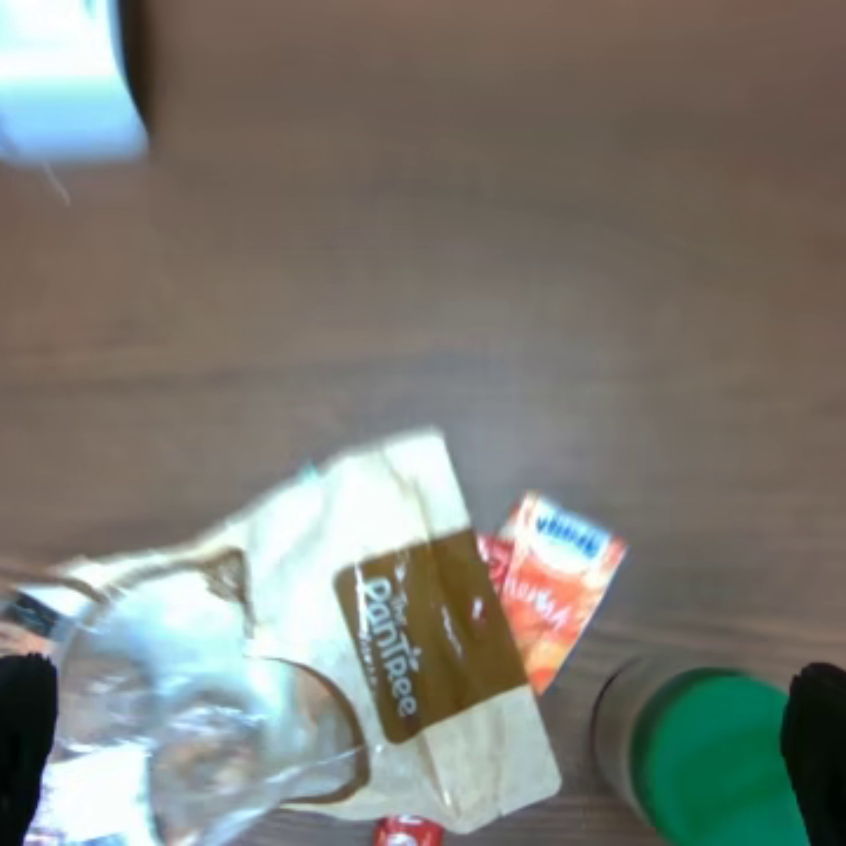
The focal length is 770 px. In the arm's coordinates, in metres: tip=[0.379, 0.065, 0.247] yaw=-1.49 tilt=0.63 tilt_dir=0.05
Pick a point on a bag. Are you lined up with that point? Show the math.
Bag: at (360, 635)
Where the gripper would land, going straight down: (414, 614)
Offset right in the image ≈ -0.021 m
Offset up in the image ≈ -0.008 m
Image right, in the arm's axes = (cos(yaw), sin(yaw)) = (cos(-1.49), sin(-1.49)) = (0.081, -0.997)
Image up, in the arm's axes = (-sin(yaw), cos(yaw)) = (0.997, 0.081)
Move = offset right · image right + offset up · image up = -0.021 · (0.081, -0.997) + (-0.008) · (0.997, 0.081) = (-0.010, 0.020) m
Target = tip + move = (0.379, 0.065) + (-0.010, 0.020) = (0.369, 0.085) m
Distance to move = √((-0.010)² + 0.020²) = 0.022 m
Lined up (within 0.02 m)? 0.022 ≥ 0.02, so no
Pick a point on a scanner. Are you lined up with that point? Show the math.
Scanner: at (31, 69)
Where the gripper would land, going straight down: (414, 614)
Offset right in the image ≈ -0.178 m
Offset up in the image ≈ 0.241 m
Image right, in the arm's axes = (cos(yaw), sin(yaw)) = (cos(-1.49), sin(-1.49)) = (0.081, -0.997)
Image up, in the arm's axes = (-sin(yaw), cos(yaw)) = (0.997, 0.081)
Move = offset right · image right + offset up · image up = -0.178 · (0.081, -0.997) + 0.241 · (0.997, 0.081) = (0.226, 0.197) m
Target = tip + move = (0.379, 0.065) + (0.226, 0.197) = (0.605, 0.262) m
Distance to move = √(0.226² + 0.197²) = 0.300 m
Lined up (within 0.02 m)? 0.300 ≥ 0.02, so no
